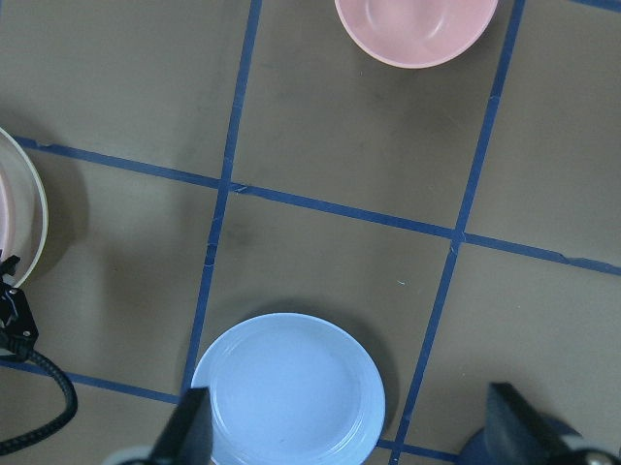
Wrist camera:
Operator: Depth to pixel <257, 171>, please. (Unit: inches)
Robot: The depth of pixel <257, 171> is 17.6 inches.
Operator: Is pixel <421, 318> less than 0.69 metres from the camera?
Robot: Yes
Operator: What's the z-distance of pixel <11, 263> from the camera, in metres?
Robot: Along the camera's viewing axis, pixel <11, 263> is 0.388 metres out.
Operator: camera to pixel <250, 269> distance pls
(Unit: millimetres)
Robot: The depth of pixel <250, 269> is 463 millimetres.
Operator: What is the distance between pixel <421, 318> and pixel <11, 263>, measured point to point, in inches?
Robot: As the crow flies, pixel <421, 318> to pixel <11, 263> is 15.2 inches.
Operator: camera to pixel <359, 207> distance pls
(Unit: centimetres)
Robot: The depth of pixel <359, 207> is 44.9 centimetres.
